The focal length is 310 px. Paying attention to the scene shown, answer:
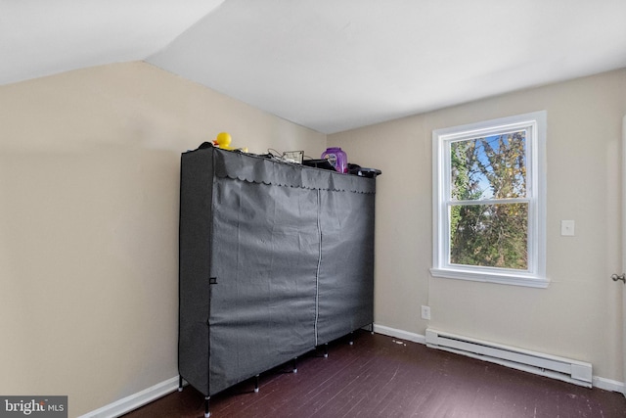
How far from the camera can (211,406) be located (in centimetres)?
200

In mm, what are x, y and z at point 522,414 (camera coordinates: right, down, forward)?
(1314, 1286, 1921)

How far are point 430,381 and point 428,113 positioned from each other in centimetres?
238

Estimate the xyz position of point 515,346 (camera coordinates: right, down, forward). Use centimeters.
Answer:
(167, 113, 253)

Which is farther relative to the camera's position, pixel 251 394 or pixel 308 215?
pixel 308 215

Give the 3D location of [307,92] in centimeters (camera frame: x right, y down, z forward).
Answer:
(-4, -97, 255)

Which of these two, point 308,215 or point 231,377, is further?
point 308,215

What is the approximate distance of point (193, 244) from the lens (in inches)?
81.3

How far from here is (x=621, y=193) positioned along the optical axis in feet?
7.00

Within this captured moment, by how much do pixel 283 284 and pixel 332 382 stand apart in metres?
0.83

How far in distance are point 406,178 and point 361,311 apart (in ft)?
4.75

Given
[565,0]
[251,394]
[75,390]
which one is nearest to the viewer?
[565,0]

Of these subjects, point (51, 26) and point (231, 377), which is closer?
point (51, 26)

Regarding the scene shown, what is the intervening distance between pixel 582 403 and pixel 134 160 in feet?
11.0

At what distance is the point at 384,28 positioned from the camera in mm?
1691

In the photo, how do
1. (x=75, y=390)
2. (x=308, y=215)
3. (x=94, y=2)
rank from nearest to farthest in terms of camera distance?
(x=94, y=2), (x=75, y=390), (x=308, y=215)

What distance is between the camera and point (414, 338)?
306cm

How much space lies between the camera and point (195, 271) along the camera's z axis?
2.04 meters

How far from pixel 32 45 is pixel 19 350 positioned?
1.46 m

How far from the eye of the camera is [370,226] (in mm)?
3303

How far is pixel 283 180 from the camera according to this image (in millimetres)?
2348

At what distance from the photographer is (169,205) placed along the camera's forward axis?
7.15 ft

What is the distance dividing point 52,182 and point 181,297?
1030mm
